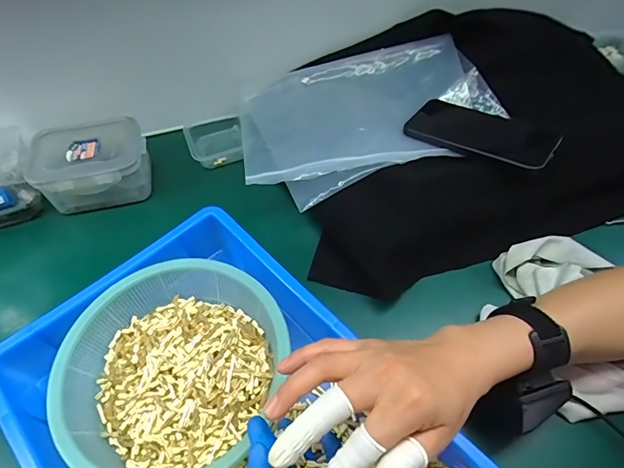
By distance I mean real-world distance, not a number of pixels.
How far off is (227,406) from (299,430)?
0.339 feet

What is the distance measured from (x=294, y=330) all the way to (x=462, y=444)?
0.179 m

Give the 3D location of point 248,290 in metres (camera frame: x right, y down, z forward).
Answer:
(-0.058, 0.052, 0.380)

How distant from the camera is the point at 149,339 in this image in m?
0.371

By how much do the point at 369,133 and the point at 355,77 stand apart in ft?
0.315

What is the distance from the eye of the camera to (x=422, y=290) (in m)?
0.445

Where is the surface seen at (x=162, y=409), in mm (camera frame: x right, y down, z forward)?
(-118, 138, 325)

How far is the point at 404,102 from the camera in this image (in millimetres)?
531

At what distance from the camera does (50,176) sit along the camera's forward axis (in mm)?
460

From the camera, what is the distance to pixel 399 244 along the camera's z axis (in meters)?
0.457

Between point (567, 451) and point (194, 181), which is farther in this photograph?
point (194, 181)

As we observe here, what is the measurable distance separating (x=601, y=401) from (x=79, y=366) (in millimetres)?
460

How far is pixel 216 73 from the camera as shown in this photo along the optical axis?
1064mm

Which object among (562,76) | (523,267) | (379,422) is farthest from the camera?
(562,76)

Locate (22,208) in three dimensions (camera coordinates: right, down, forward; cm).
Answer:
(-34.0, -3.0, 48.7)

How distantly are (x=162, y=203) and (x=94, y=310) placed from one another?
0.698 ft

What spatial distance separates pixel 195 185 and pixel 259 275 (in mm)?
183

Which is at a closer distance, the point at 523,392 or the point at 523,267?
the point at 523,392

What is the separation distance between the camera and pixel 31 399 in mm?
348

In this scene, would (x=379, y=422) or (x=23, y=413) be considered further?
(x=23, y=413)

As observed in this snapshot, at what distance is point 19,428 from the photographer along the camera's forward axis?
31.2 cm

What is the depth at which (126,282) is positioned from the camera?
1.243 ft

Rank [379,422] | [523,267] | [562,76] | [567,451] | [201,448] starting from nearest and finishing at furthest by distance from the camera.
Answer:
1. [379,422]
2. [201,448]
3. [567,451]
4. [523,267]
5. [562,76]
